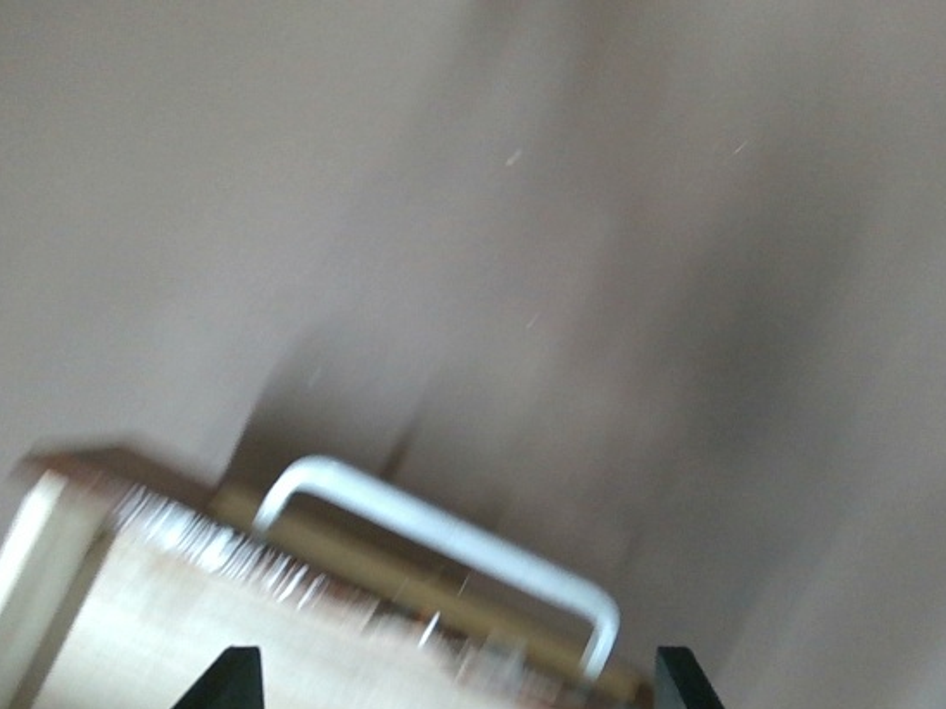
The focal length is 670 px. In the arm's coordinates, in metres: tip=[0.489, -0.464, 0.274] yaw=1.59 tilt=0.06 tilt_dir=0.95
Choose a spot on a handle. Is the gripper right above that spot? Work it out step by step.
Handle: pixel (460, 544)
Where the gripper would land: (463, 464)
Gap right in the picture ≈ -0.001 m
Gap up in the picture ≈ -0.015 m
Picture right, in the arm's axes = (cos(yaw), sin(yaw)) = (cos(1.59), sin(1.59)) = (-0.019, 1.000)
Picture up, in the arm's axes = (-sin(yaw), cos(yaw)) = (-1.000, -0.019)
Move = gap right * picture right + gap up * picture up = -0.001 * (-0.019, 1.000) + (-0.015) * (-1.000, -0.019) = (0.015, -0.001) m
New position = tip + move = (0.489, -0.464) + (0.015, -0.001) = (0.504, -0.465) m
Length of the move = sqrt(0.015^2 + (-0.001)^2) = 0.015 m
Lined up (within 0.02 m)? 0.015 < 0.02, so yes
